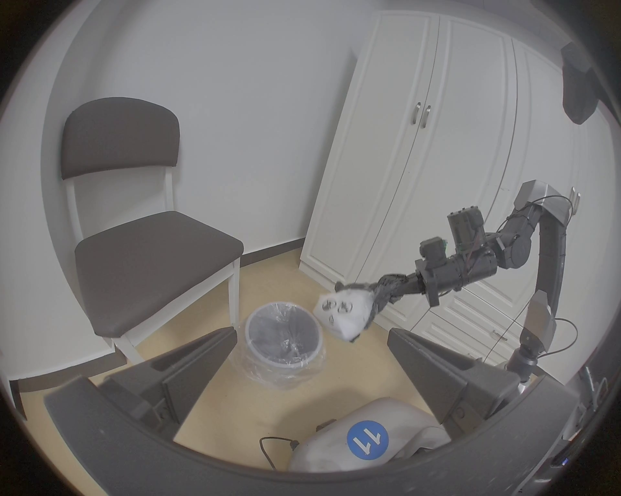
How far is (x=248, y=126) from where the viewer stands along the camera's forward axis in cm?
62.0

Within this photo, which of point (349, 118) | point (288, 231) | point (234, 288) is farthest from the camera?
point (288, 231)

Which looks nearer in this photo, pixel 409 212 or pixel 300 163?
pixel 409 212

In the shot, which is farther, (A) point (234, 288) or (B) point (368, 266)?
(B) point (368, 266)

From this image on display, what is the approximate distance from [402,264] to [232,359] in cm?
77.8

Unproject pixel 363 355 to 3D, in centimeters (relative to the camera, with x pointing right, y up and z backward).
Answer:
(25.0, -51.0, -69.1)

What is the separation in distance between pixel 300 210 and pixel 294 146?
471 mm

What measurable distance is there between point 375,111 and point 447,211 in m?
0.561

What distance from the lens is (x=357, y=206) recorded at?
2.651 feet

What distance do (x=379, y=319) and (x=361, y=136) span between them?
97.9cm

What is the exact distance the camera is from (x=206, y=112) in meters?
0.455

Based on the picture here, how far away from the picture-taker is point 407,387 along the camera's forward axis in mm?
555

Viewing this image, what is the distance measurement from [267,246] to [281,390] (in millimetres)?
864

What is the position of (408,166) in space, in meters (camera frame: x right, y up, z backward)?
(0.422, 0.354, -0.615)

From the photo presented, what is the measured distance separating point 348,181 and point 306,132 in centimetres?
43.2

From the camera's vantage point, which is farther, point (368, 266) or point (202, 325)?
point (368, 266)

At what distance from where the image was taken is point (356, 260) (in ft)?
2.885

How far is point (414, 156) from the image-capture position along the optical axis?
58.9 centimetres

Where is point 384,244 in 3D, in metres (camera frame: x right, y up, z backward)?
(0.355, 0.017, -0.767)

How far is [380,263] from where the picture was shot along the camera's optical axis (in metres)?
0.802

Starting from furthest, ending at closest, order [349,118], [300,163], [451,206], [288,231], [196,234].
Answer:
1. [288,231]
2. [300,163]
3. [349,118]
4. [451,206]
5. [196,234]

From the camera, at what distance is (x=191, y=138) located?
471mm

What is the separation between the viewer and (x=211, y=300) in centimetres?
72.8
